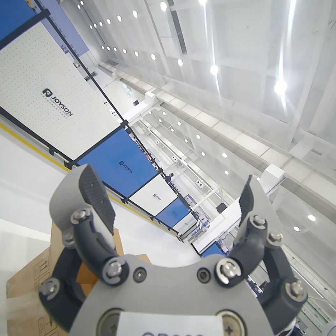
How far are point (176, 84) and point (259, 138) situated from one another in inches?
305.61

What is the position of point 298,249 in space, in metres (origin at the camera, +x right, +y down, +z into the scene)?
(8.164, 5.120, 8.779)

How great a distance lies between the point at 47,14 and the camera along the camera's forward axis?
1.354 m

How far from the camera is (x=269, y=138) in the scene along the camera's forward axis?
8.400 m

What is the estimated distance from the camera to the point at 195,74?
10.221 m

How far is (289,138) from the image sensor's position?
24.619 ft

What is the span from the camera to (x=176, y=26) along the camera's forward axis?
8.997 m

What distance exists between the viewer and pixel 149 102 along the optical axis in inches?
507.52

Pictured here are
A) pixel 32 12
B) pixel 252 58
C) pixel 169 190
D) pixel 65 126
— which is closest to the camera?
pixel 32 12

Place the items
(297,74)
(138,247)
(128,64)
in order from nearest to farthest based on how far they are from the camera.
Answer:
(138,247) → (297,74) → (128,64)

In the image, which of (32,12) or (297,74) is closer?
(32,12)

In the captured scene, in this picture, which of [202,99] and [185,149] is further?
[185,149]

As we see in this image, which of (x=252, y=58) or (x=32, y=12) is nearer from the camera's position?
(x=32, y=12)

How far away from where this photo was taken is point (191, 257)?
18.425 feet

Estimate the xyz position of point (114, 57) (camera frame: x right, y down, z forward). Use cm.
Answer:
(-570.7, -1160.6, 1564.1)

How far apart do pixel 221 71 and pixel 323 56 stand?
5.037m

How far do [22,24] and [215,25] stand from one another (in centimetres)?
917.8

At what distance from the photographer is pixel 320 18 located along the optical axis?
3889 mm

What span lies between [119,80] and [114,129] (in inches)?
603.47

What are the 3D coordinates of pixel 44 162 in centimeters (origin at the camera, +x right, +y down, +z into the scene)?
(-157.6, -7.5, 190.8)

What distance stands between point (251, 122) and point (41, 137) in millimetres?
9708

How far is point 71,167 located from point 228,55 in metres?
9.346

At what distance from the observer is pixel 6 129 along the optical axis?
1650 mm
